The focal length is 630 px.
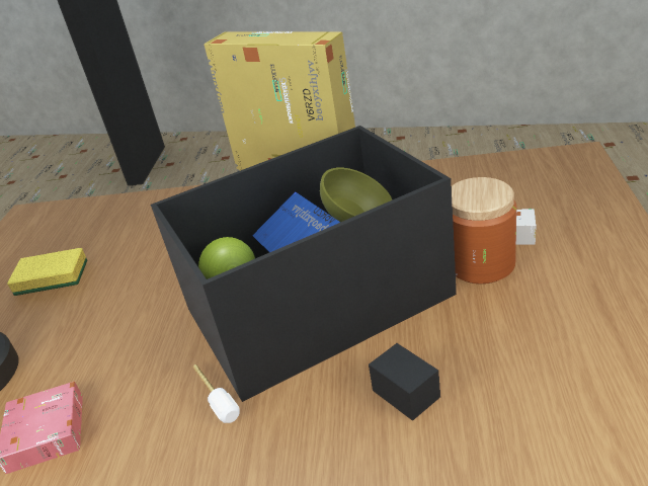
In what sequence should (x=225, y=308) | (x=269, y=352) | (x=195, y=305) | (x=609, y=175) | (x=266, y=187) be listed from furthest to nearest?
(x=609, y=175) → (x=266, y=187) → (x=195, y=305) → (x=269, y=352) → (x=225, y=308)

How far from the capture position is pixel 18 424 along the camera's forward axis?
0.700 m

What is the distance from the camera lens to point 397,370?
658mm

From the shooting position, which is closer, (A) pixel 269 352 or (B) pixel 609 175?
(A) pixel 269 352

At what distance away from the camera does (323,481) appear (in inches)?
24.12

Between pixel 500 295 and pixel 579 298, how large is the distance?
0.092 meters

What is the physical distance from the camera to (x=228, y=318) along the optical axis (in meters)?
0.650

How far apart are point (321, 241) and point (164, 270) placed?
37.7 centimetres

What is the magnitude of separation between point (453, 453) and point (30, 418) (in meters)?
0.461

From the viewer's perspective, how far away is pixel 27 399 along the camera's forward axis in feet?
2.397

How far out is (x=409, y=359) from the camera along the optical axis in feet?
2.189

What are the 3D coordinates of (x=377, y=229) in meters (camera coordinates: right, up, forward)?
(0.058, 0.015, 0.692)

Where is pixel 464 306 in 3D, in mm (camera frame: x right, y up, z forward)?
(174, -79, 786)

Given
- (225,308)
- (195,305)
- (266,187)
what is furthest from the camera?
(266,187)

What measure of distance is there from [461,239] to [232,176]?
0.297 metres

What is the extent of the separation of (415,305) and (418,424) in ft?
0.558

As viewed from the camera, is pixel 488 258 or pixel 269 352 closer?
pixel 269 352

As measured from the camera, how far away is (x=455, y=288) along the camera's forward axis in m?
0.799

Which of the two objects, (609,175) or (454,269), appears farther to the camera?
(609,175)

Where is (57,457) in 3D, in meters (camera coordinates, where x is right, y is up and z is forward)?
(-0.290, -0.233, 0.687)

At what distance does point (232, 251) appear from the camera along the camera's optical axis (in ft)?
2.487

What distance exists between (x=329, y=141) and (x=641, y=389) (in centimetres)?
47.1

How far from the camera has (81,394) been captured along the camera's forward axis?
0.756m
